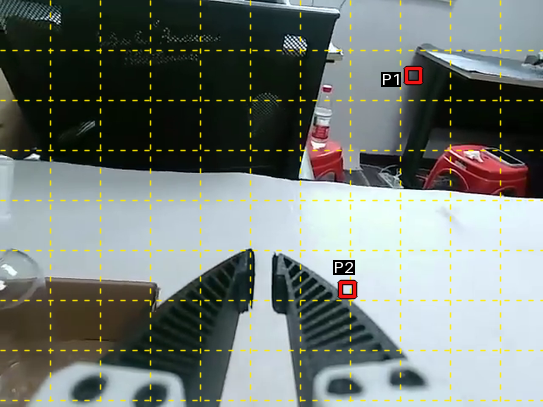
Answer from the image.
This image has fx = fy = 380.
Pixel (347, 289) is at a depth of 36.2 cm.
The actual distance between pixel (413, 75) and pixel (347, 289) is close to 196.6 cm.
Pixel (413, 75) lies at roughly 204.8 cm from the camera.
